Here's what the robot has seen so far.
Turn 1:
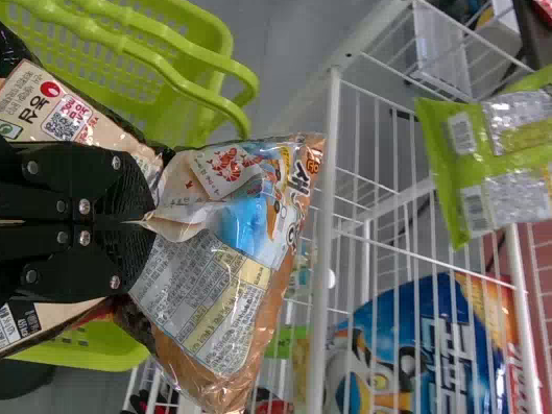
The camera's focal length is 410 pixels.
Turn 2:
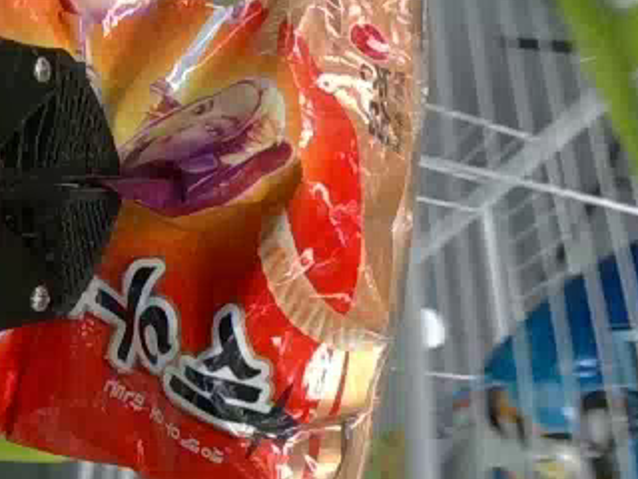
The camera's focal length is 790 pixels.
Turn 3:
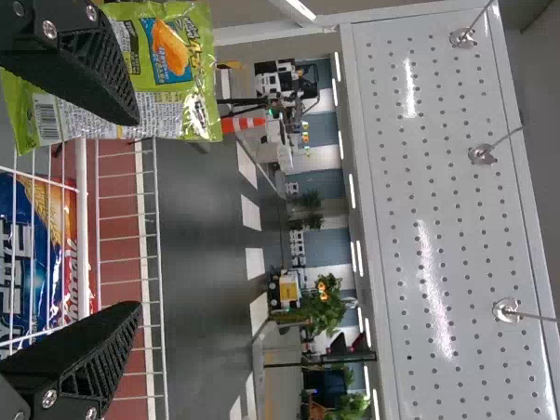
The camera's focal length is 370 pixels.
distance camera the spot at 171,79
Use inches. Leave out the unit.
16.5
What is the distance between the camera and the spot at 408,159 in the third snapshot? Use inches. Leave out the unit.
16.8
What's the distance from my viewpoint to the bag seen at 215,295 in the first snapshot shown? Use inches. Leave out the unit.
6.6
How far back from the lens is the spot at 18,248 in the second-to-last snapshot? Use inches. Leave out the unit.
5.5
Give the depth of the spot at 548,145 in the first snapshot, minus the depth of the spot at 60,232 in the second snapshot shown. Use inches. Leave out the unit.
8.3
